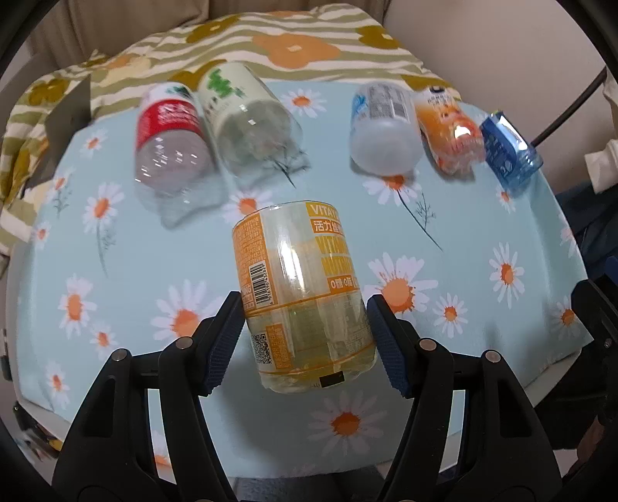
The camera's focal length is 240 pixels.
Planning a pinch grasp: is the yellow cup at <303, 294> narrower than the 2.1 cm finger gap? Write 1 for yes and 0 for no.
0
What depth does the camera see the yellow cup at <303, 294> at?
Its depth is about 9.1 cm.
